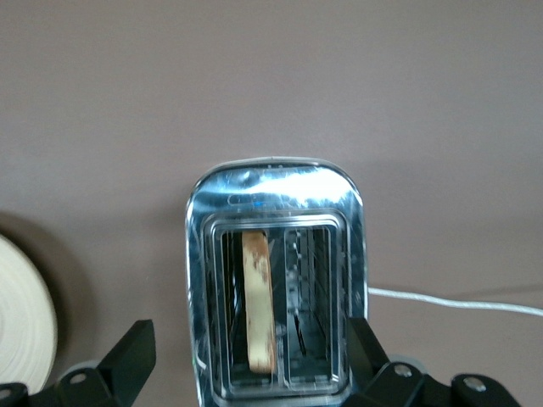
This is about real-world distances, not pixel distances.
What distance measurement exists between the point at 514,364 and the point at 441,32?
0.485 metres

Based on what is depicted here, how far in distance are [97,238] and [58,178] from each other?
3.72 inches

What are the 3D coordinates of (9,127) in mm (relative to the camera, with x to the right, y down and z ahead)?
(-347, -102, 428)

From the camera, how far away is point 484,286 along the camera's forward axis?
1.534 feet

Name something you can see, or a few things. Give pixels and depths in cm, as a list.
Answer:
- toaster [277, 203]: 26.7 cm
- toast [256, 309]: 27.4 cm

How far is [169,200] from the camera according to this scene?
0.443 meters

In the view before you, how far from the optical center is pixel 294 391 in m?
0.289

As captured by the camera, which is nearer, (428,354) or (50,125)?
(50,125)

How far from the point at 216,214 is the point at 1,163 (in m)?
0.361

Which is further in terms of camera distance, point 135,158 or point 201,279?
point 135,158

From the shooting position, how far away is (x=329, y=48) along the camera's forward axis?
1.417ft

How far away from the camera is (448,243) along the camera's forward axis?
0.460m

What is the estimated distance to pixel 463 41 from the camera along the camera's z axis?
1.432 feet

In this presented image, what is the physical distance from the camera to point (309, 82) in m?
0.435

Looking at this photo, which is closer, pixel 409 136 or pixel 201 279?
pixel 201 279

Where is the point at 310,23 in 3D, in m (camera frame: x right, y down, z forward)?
(0.049, -0.239, 0.428)

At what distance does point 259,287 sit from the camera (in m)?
0.272

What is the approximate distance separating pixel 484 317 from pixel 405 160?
25.7cm
